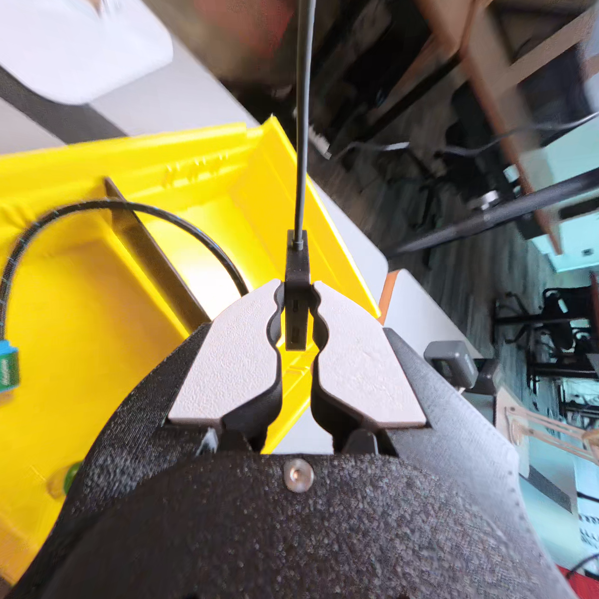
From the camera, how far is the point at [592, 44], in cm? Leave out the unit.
25.5

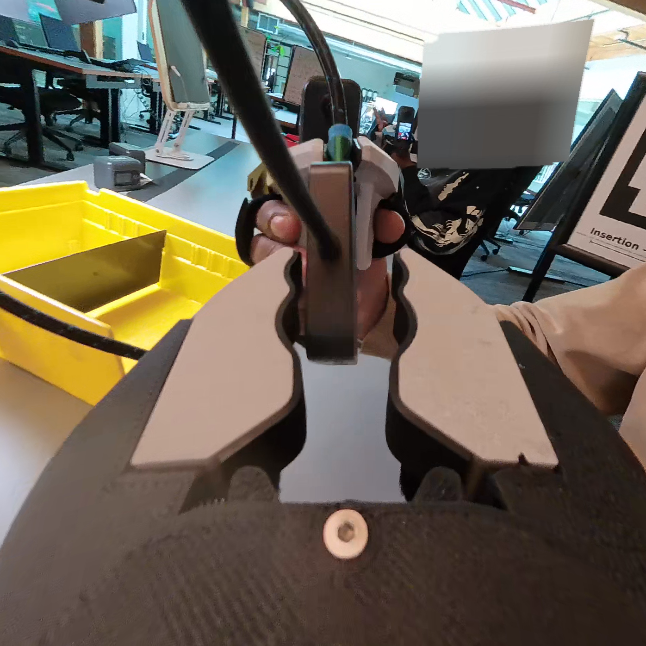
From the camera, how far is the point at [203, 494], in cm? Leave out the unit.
6.8

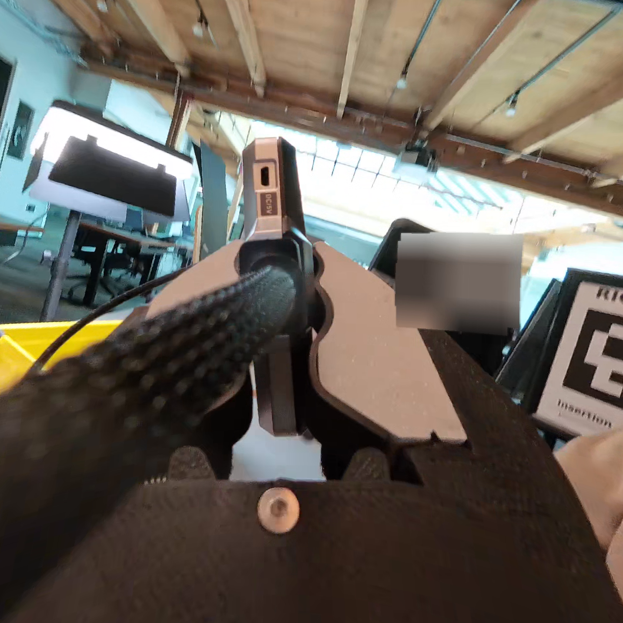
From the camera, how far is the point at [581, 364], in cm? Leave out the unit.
69.2

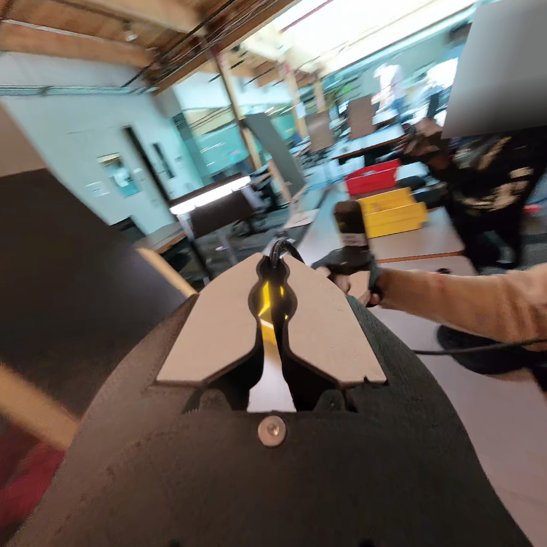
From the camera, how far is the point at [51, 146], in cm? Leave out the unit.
370.8

